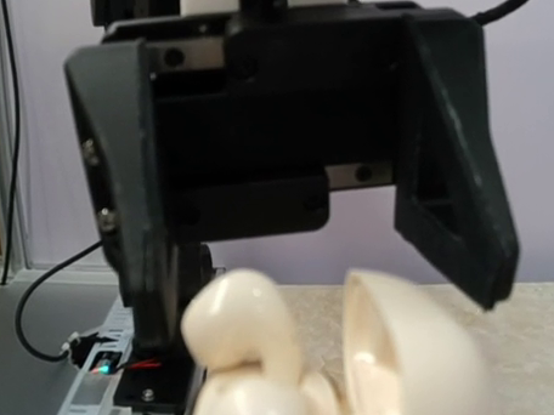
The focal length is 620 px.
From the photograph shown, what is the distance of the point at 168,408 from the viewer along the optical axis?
555mm

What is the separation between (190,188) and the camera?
0.180 m

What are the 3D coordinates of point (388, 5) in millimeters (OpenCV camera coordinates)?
(33, -60, 178)

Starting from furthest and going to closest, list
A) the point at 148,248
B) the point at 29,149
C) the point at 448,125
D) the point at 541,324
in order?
the point at 29,149 → the point at 541,324 → the point at 448,125 → the point at 148,248

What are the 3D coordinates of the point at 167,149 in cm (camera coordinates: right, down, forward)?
(-3.2, -1.7, 17.7)

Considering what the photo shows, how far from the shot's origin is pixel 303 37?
0.160 meters

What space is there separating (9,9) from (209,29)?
2.216 ft

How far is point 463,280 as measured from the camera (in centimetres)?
13.8

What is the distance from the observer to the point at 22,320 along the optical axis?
71.1cm

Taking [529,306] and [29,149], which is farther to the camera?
[29,149]

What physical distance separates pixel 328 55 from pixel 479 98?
4.4cm

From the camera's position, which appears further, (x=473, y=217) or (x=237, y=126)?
(x=237, y=126)

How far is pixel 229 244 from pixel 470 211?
0.740 meters

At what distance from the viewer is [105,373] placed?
0.614m

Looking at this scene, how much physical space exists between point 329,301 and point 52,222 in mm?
399

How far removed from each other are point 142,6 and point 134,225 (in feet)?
0.686

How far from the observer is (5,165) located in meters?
0.802

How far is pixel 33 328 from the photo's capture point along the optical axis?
0.696 metres

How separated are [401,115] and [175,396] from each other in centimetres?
45.7

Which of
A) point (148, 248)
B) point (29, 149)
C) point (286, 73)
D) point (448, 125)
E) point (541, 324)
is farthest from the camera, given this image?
point (29, 149)

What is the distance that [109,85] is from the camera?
0.143 metres

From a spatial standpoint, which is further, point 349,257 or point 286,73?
point 349,257

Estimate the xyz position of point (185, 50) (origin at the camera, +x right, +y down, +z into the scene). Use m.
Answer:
(-0.026, -0.045, 0.174)
